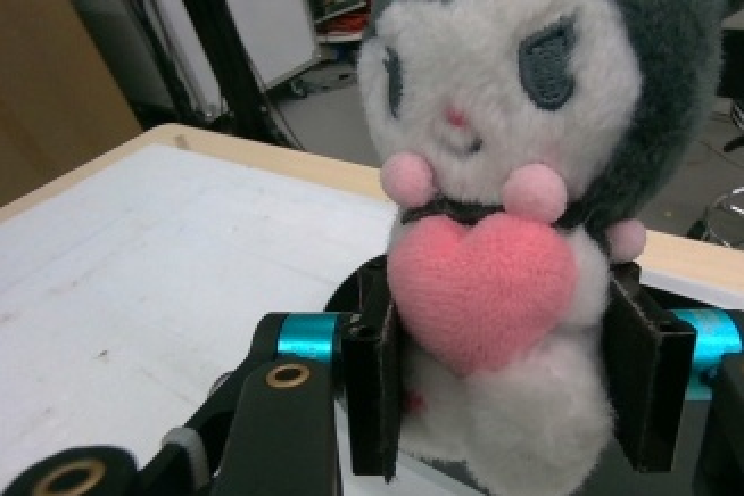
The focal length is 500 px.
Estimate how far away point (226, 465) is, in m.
0.053
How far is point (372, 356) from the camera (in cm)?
7.5
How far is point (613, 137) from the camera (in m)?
0.076
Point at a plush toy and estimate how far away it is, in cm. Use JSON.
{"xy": [538, 96], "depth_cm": 7.5}
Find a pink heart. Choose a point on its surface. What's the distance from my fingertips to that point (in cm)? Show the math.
Where the fingertips would meet: at (482, 301), depth ≈ 11.2 cm
Pink heart: at (481, 278), depth ≈ 7.6 cm
Forward = object depth - fingertip depth = 7.6 - 11.2 = -3.6 cm
Right of the fingertips ≈ -0.3 cm
Down from the fingertips ≈ -0.6 cm
Straight-line distance = sqrt(forward^2 + right^2 + down^2) = sqrt((-3.6)^2 + (-0.3)^2 + (-0.6)^2) = 3.7 cm
